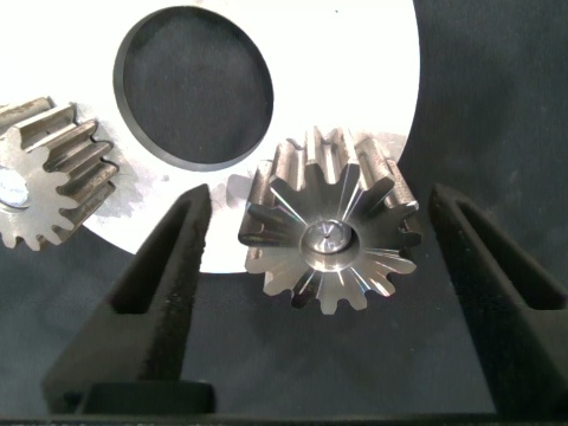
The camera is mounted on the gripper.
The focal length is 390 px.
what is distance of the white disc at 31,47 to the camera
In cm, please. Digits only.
11.5
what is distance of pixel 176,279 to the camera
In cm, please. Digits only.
8.6
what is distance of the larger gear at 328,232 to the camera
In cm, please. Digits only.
10.6
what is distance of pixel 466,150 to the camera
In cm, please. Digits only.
12.9
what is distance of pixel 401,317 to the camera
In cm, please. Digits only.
16.4
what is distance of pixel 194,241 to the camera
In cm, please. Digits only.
10.2
